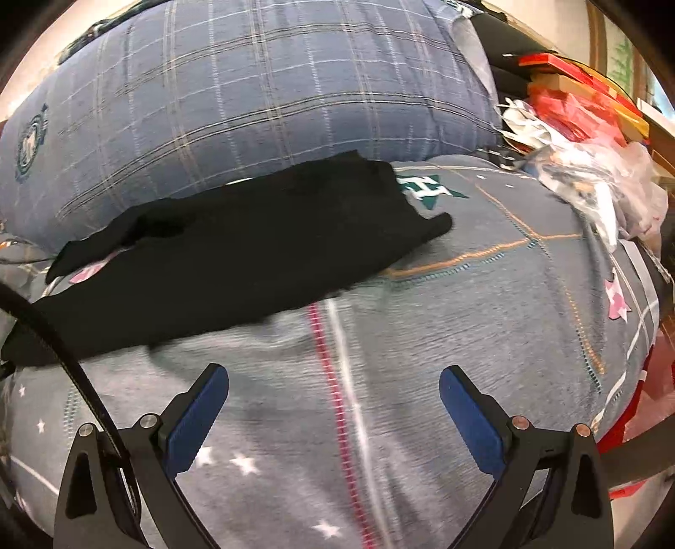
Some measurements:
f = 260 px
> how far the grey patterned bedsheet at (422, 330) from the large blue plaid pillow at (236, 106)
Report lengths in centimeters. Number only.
40.7
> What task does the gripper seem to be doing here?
It seems to be handling or folding a black piece of clothing on a bed.
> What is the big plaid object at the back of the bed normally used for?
Resting the head on
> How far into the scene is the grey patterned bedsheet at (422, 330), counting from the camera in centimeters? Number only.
16.4
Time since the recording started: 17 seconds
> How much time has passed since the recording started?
17 seconds
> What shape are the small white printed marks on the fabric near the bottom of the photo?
Stars
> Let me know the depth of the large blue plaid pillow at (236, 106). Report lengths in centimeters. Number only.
31.3
